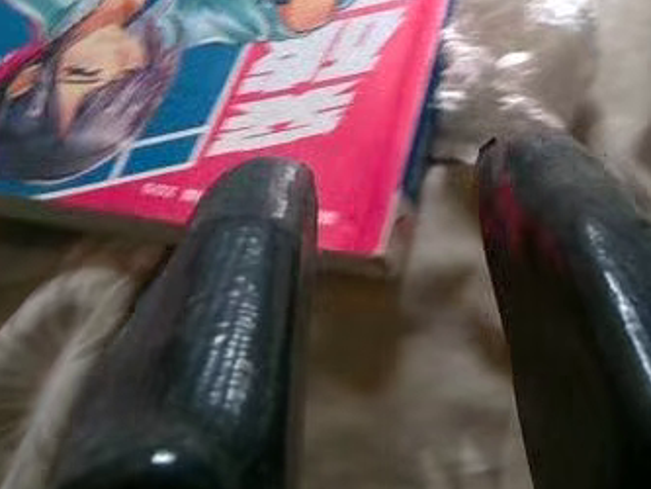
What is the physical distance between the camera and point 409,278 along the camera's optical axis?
168 mm

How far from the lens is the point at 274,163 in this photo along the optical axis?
0.341 feet

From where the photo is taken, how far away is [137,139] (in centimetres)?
18.3

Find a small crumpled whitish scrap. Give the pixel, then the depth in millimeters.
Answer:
[517,28], 164 millimeters

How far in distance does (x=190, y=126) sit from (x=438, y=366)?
0.257ft

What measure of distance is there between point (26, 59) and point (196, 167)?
61mm

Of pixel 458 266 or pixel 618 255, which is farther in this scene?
pixel 458 266

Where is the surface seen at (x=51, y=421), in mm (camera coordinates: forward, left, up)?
(181, 60, -38)

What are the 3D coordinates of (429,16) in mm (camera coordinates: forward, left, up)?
(184, -25, 55)

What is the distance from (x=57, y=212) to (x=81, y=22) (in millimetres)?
55

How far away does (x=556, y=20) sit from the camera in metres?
0.156

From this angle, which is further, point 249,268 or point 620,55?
point 620,55

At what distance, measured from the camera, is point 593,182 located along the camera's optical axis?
0.078 meters

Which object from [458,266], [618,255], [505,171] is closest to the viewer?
[618,255]

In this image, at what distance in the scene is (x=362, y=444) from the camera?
0.560 ft

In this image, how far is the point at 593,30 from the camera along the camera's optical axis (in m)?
0.162

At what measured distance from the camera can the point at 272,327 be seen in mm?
66

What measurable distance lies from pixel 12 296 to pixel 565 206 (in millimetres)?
151
